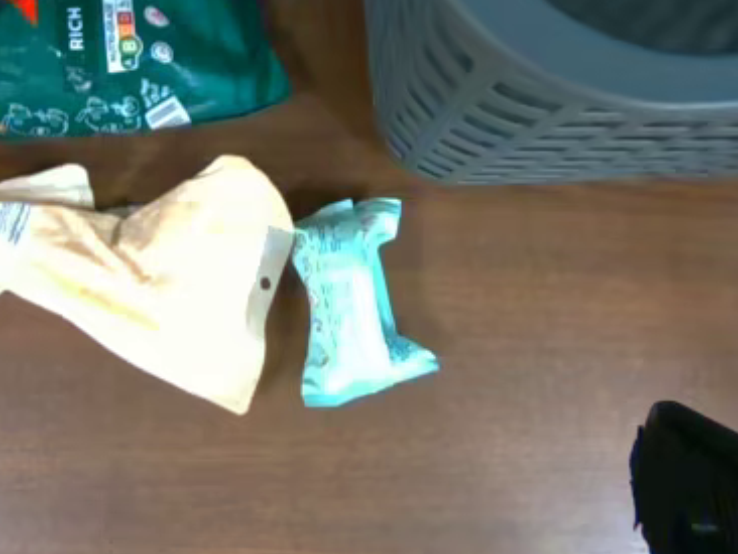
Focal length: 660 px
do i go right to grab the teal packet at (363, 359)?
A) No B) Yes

B)

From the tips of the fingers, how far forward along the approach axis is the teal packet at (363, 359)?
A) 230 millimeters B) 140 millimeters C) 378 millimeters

A)

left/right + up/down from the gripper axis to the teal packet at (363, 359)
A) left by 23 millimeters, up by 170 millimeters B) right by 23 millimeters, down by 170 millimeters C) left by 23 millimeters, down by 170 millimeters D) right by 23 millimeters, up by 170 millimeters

B)

